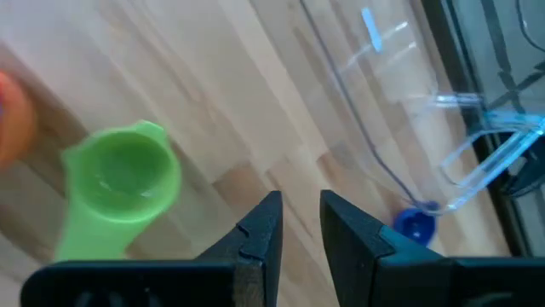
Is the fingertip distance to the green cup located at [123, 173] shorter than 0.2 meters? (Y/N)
Y

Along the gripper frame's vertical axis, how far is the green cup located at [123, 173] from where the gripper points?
down: 0.031 meters

